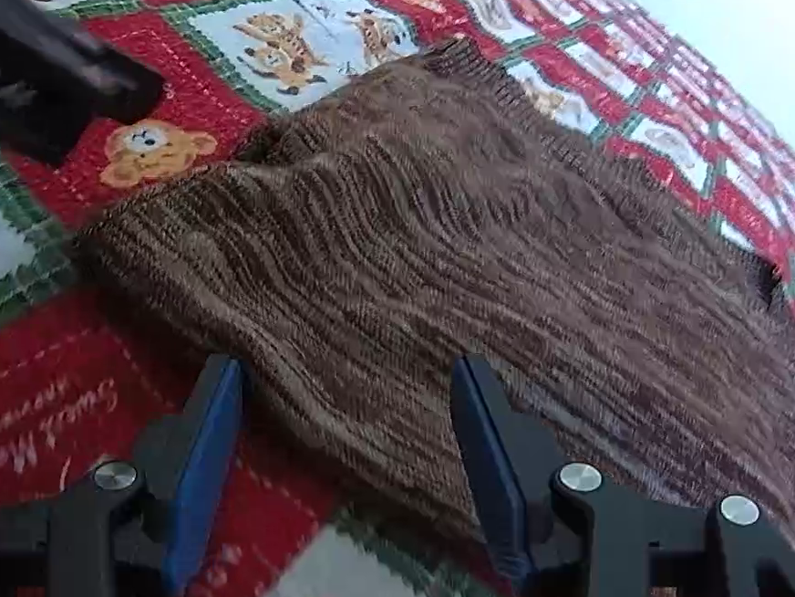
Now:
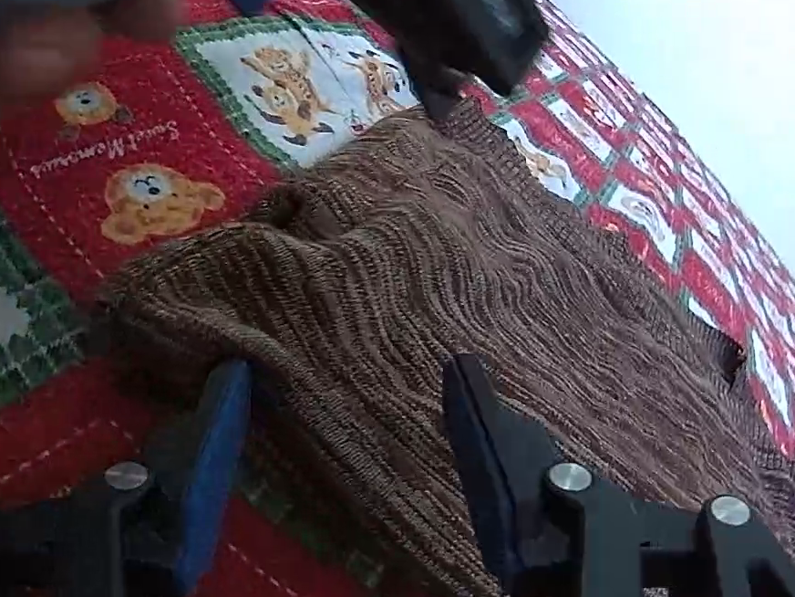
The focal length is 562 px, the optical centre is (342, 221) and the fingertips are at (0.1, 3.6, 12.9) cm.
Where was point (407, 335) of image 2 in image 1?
[380, 250]
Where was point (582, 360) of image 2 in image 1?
[587, 273]
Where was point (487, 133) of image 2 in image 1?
[484, 71]
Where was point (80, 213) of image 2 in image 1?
[82, 165]
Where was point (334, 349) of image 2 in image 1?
[306, 266]
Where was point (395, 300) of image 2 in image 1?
[365, 218]
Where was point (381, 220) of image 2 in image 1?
[349, 146]
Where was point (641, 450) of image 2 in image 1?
[652, 358]
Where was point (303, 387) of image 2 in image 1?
[271, 288]
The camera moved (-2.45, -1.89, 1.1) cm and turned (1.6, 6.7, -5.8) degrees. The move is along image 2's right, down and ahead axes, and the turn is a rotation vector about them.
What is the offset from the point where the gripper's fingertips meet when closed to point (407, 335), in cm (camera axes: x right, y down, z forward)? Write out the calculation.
Match in image 1: (380, 250)
Lens distortion: small
Corrected for the turn = (380, 250) rotated by (-1.6, -6.7, 5.8) degrees = (310, 266)
Parallax in x = 310 − 407 = -97 px
Pixels from centre = 310 − 342 = -32 px
Depth = (focal length × move right − pixels from centre × move ahead) ÷ parallax = (562 × (-2.45) − (-32) × 1.1) ÷ (-97) = (-1376.9 − (-35.2)) ÷ (-97) = -1341.7 ÷ (-97) = 13.8 cm
Right of the camera = (x − centre x) × depth ÷ focal length = (407 − 342) × 13.8 ÷ 562 = 1.6 cm
Down from the camera = (y − centre y) × depth ÷ focal length = (335 − 221) × 13.8 ÷ 562 = 2.8 cm
Offset = (right, down, depth) − fingertips = (1.6, 2.8, 13.8) − (0.1, 3.6, 12.9) = (1.5, -0.8, 0.9) cm
Would the fingertips close on that exact spot? maybe
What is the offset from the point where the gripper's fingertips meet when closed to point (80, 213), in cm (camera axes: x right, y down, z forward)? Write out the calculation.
Match in image 1: (82, 165)
Lens distortion: significant, but it mostly cancels in the depth
Corrected for the turn = (82, 165) rotated by (-1.6, -6.7, 5.8) degrees = (5, 147)
Parallax in x = 5 − 80 = -75 px
Pixels from centre = 5 − 342 = -337 px
Depth = (focal length × move right − pixels from centre × move ahead) ÷ parallax = (562 × (-2.45) − (-337) × 1.1) ÷ (-75) = (-1376.9 − (-370.7)) ÷ (-75) = -1006.2 ÷ (-75) = 13.4 cm
Right of the camera ≈ -6.7 cm
Down from the camera ≈ -0.2 cm
Offset = (right, down, depth) − fingertips = (-6.7, -0.2, 13.4) − (0.1, 3.6, 12.9) = (-6.8, -3.8, 0.5) cm
Would the fingertips close on that exact spot? no
